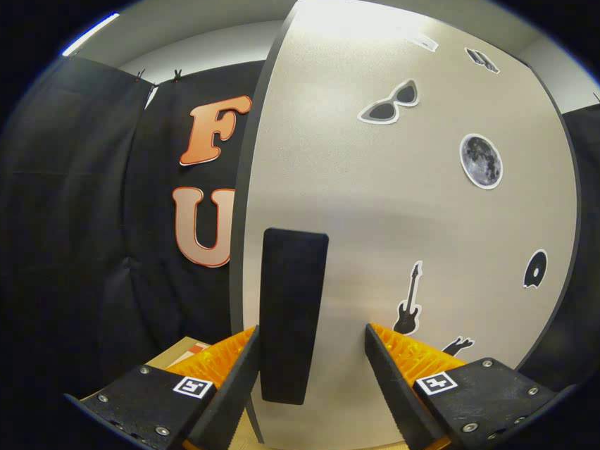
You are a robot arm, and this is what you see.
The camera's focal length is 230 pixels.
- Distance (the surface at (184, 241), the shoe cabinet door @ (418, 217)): 81 centimeters
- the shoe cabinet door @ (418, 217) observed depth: 14 centimeters
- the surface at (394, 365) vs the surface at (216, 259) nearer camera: the surface at (394, 365)
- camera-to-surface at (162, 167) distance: 83 centimeters
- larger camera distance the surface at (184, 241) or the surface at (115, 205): the surface at (115, 205)
